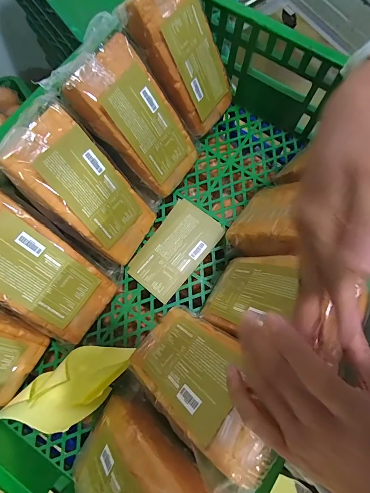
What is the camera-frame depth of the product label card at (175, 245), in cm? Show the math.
Edges: (205, 212), (144, 288)
Real size across the view ≈ 14.2 cm
Size in the image = sqrt((205 - 144)^2 + (288 - 212)^2) = 97 px
Focal length ≈ 300 px
Depth = focal length * real size / size in the image = 300 * 14.2 / 97 = 43.9 cm
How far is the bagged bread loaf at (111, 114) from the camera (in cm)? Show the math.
Edges: (77, 51), (194, 163)
Real size across the view ≈ 21.0 cm
Size in the image = sqrt((194 - 77)^2 + (163 - 51)^2) = 162 px
Depth = focal length * real size / size in the image = 300 * 21.0 / 162 = 38.9 cm
